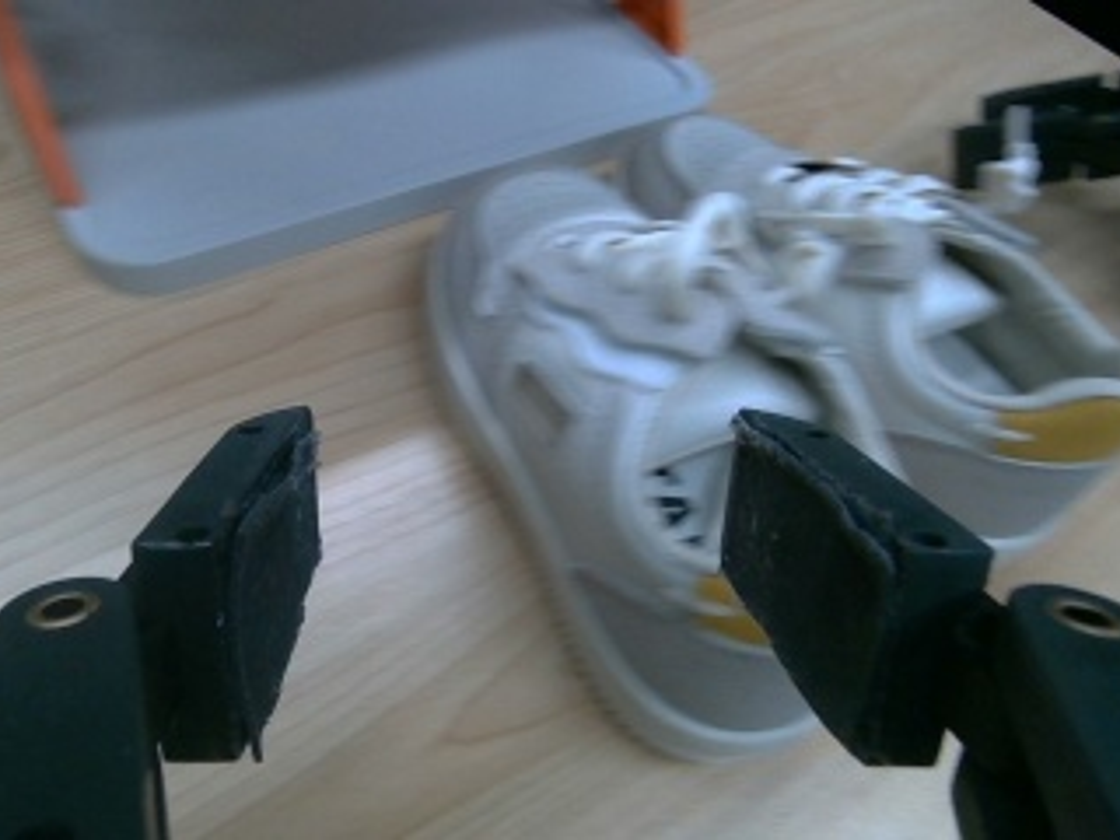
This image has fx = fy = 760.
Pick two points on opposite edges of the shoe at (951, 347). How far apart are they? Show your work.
Physical size ≈ 14.4 cm
Edges: (690, 120), (1097, 474)
Size in pixels = √((1097 - 690)² + (474 - 120)²) = 539 px
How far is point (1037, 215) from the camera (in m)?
0.304
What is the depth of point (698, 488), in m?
0.174
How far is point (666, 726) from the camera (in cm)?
15.6
